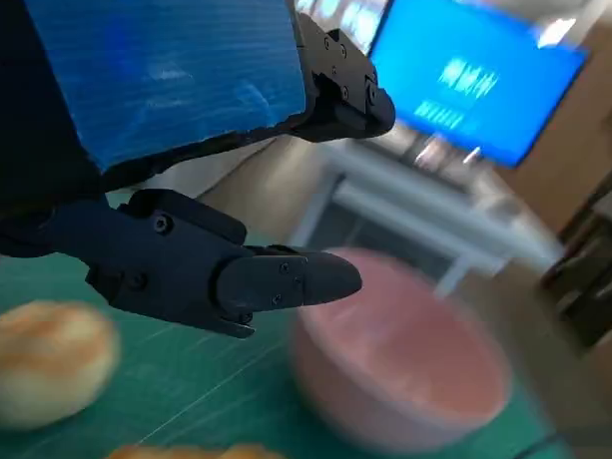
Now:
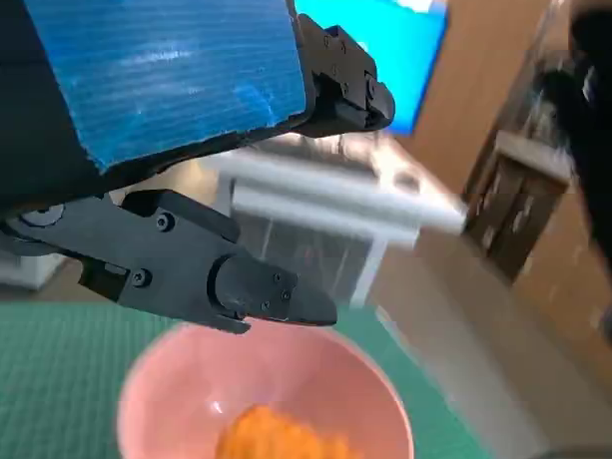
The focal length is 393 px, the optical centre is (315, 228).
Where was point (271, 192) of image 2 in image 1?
[371, 191]
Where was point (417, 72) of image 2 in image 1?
[538, 109]
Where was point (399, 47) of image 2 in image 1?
[525, 82]
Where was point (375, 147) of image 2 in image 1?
[476, 173]
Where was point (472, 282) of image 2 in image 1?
[540, 339]
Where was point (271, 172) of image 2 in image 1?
[376, 172]
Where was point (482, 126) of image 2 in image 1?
[588, 182]
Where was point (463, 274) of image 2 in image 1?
[532, 328]
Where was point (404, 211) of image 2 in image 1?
[494, 238]
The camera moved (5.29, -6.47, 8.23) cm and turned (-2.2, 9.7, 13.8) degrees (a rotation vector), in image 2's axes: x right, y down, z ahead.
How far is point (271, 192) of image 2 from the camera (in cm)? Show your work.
Match in image 1: (371, 191)
Lens distortion: small
Without the rotation = (371, 191) rotated by (2.2, -9.7, -13.8) degrees = (293, 172)
Disparity in x = 293 - 271 = 22 px
Pixels from centre = 293 - 315 = -22 px
Depth = (focal length * move right - pixels from centre * move ahead) / disparity = (393 * 5.29 - (-22) * 8.23) / 22 = (2078.97 - (-181.06)) / 22 = 2260.03 / 22 = 102.7 cm
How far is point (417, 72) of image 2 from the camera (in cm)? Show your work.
Match in image 1: (538, 109)
Lens distortion: small
Without the rotation = (538, 109) rotated by (2.2, -9.7, -13.8) degrees = (427, 62)
Disparity in x = 427 - 417 = 10 px
Pixels from centre = 427 - 315 = 112 px
Depth = (focal length * move right - pixels from centre * move ahead) / disparity = (393 * 5.29 - 112 * 8.23) / 10 = (2078.97 - 921.76) / 10 = 1157.21 / 10 = 115.7 cm
